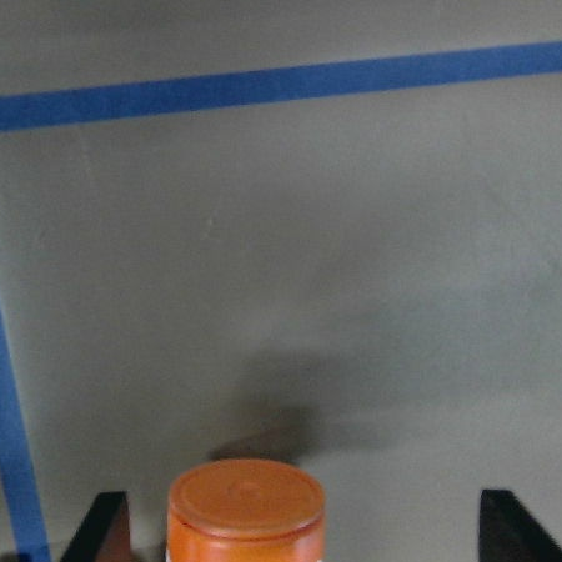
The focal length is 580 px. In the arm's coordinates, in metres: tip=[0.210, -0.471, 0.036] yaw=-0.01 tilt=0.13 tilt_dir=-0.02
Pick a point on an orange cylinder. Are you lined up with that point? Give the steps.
Orange cylinder: at (244, 515)
Spot straight below the gripper: (292, 463)
Gap right in the picture: about -0.018 m
Gap up in the picture: about -0.005 m
Picture right, in the arm's axes = (cos(yaw), sin(yaw)) = (cos(-0.01), sin(-0.01)) = (1.000, -0.010)
Picture up, in the arm's axes = (-sin(yaw), cos(yaw)) = (0.010, 1.000)
Move = gap right * picture right + gap up * picture up = -0.018 * (1.000, -0.010) + (-0.005) * (0.010, 1.000) = (-0.018, -0.005) m
New position = tip + move = (0.210, -0.471) + (-0.018, -0.005) = (0.192, -0.476) m
Distance to move = sqrt((-0.018)^2 + (-0.005)^2) = 0.019 m
Lined up (within 0.02 m)? 0.019 < 0.02, so yes
